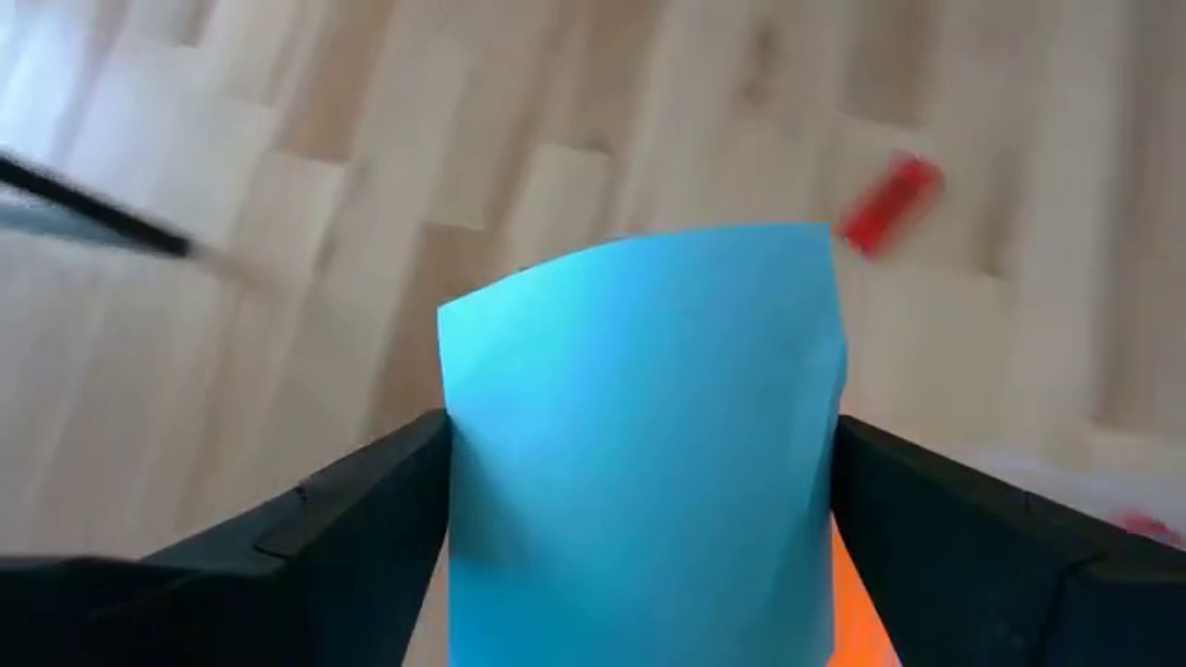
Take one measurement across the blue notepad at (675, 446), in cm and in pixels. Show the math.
Physical size ~ 5.9 cm
Edge pixels: (455, 452), (829, 443)
Size in the image = sqrt((829 - 455)**2 + (452 - 443)**2) = 374 px
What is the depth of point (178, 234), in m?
0.28
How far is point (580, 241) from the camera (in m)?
0.27
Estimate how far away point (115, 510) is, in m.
0.26
